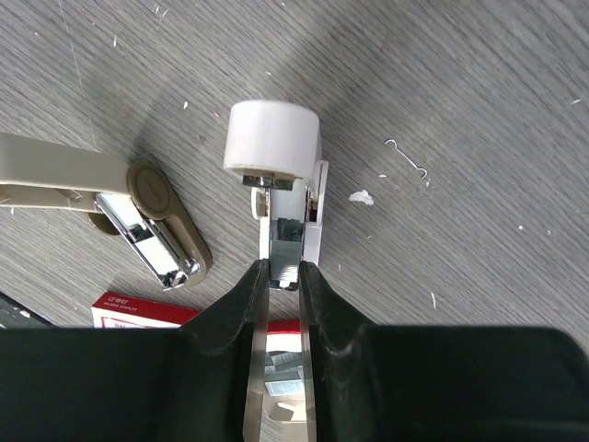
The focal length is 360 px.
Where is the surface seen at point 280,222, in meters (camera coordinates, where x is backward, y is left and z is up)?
(-0.150, 0.004, 0.001)

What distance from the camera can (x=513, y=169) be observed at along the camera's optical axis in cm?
14.1

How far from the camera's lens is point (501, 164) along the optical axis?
0.141 meters

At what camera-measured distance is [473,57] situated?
12.5 cm

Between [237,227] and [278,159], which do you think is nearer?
[278,159]

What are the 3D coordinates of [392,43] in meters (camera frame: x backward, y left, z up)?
(-0.127, -0.036, 0.064)

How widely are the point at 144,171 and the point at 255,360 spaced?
3.95 inches

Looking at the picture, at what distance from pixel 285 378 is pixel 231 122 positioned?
0.170 meters

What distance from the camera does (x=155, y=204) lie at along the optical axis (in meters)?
0.152

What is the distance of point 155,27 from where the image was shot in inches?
5.31

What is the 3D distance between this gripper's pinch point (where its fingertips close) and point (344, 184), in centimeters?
4.4

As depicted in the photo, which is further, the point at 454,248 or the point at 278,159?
the point at 454,248

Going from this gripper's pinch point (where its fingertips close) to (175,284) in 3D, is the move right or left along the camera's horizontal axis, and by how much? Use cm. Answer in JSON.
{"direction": "left", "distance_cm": 5.1}

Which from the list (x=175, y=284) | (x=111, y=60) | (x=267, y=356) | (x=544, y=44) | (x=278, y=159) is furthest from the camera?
(x=267, y=356)

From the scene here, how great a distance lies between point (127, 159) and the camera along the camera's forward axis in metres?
0.163

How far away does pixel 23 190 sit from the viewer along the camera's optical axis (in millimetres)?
119

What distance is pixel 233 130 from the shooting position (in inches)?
3.25

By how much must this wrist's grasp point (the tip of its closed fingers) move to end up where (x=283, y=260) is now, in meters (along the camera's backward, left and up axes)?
(-0.003, 0.000, 0.003)

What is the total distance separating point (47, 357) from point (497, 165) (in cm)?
15.5

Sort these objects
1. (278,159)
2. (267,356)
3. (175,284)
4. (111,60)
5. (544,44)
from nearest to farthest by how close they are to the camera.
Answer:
(278,159)
(544,44)
(111,60)
(175,284)
(267,356)

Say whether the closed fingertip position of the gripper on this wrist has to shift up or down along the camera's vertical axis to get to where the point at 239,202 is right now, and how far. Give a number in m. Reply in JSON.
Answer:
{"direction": "up", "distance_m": 0.028}

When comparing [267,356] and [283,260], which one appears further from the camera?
[267,356]

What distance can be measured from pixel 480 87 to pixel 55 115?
6.87 inches

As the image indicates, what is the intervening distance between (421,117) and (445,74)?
1.7cm

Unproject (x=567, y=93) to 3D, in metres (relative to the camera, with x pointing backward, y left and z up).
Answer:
(-0.126, -0.098, 0.046)

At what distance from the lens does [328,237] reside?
0.550 ft

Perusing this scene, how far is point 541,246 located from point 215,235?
14.6 centimetres
